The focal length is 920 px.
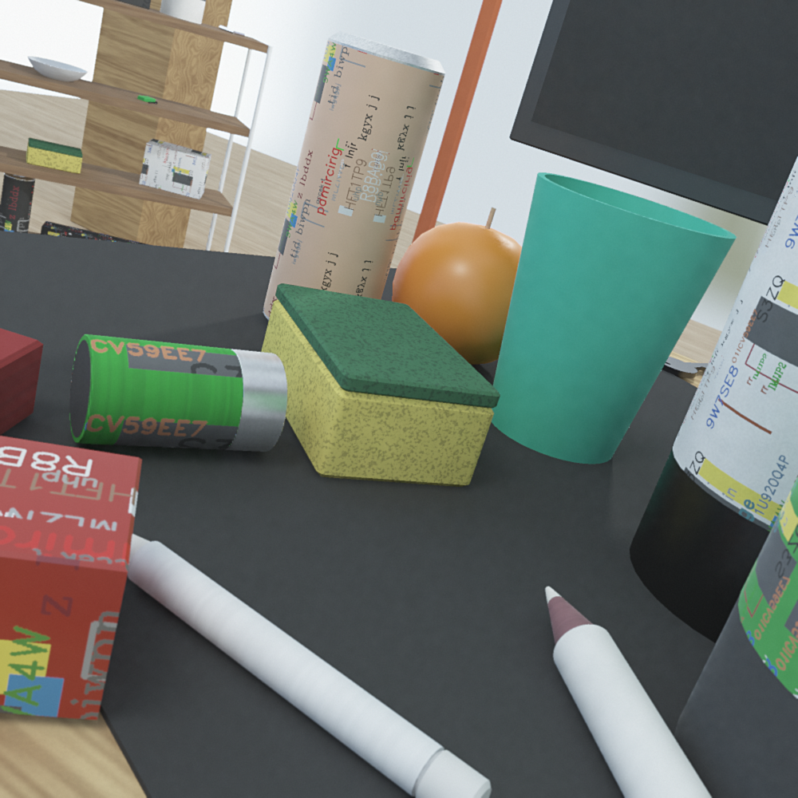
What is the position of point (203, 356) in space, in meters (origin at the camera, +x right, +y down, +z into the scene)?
(-0.061, -0.013, 0.284)

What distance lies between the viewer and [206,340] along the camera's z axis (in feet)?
1.282

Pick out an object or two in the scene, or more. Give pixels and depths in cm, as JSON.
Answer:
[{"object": "can", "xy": [356, 167], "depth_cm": 39.0}, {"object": "battery", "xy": [175, 395], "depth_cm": 27.4}]

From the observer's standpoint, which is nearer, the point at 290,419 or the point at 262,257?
the point at 290,419

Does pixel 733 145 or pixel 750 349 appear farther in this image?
pixel 733 145

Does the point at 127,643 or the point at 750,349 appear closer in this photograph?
the point at 127,643

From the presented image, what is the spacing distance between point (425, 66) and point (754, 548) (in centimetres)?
23.5

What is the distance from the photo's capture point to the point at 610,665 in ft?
0.725

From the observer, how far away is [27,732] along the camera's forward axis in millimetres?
176

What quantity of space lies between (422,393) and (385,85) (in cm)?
14.9

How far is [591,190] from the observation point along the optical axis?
1.327 ft

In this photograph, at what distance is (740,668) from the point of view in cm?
20.2

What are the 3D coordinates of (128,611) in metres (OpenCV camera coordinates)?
(-0.063, 0.050, 0.214)

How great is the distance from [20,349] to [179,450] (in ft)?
0.188

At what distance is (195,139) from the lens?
3063 mm

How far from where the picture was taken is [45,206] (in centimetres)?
324.7

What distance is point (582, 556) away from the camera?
0.305m

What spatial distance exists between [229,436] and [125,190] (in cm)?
154.2
